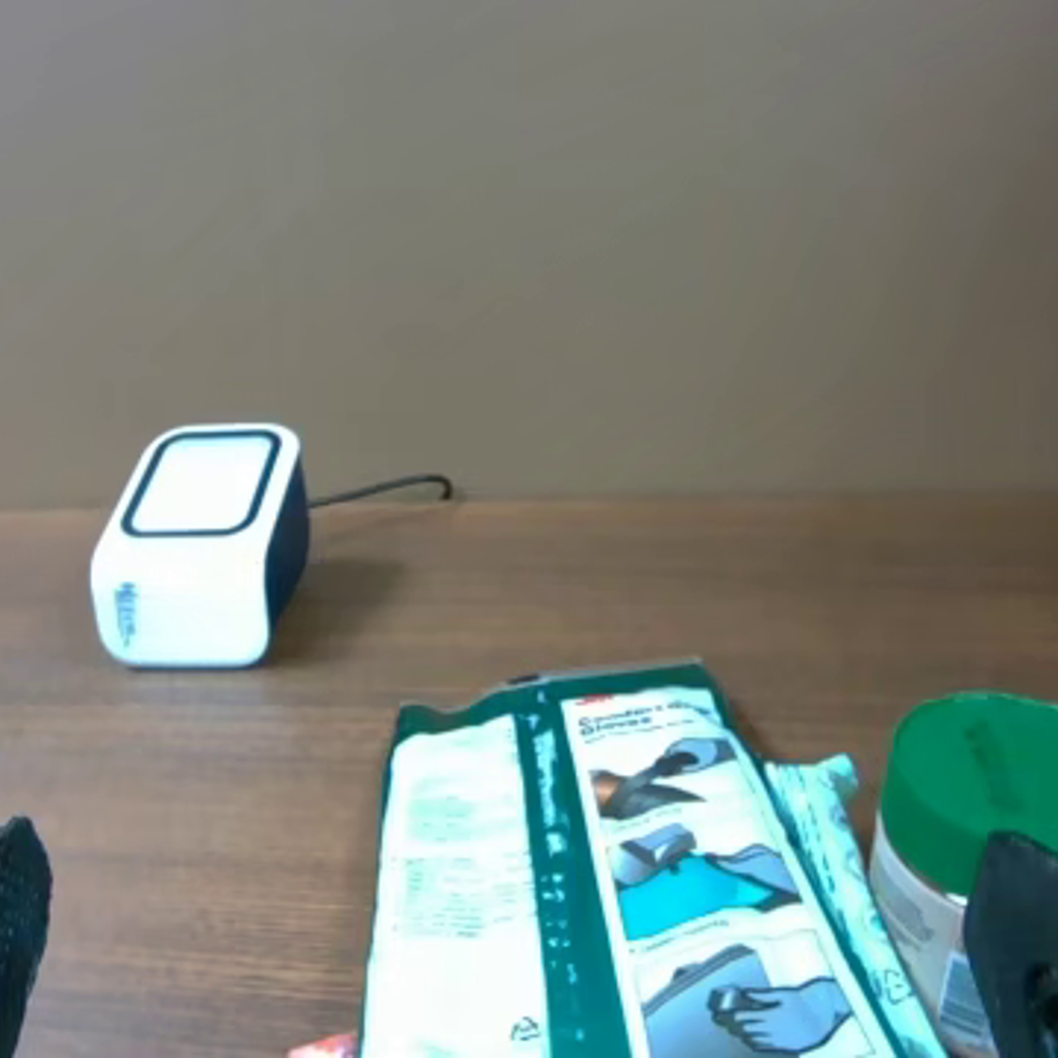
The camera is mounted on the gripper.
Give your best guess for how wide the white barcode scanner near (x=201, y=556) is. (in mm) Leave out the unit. 103
